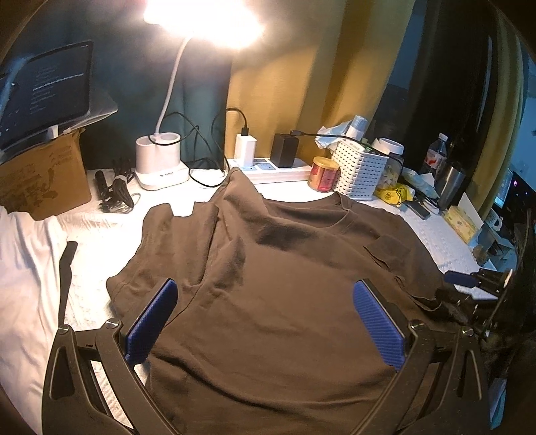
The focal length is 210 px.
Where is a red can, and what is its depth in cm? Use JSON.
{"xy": [323, 174], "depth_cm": 39.6}
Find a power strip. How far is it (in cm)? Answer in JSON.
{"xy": [278, 171], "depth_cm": 40.3}
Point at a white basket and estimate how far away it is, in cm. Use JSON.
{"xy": [360, 171], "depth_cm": 37.0}
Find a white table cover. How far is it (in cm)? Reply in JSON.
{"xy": [101, 228], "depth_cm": 22.1}
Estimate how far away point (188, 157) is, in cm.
39.7
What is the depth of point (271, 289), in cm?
21.7
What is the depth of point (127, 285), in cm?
16.2
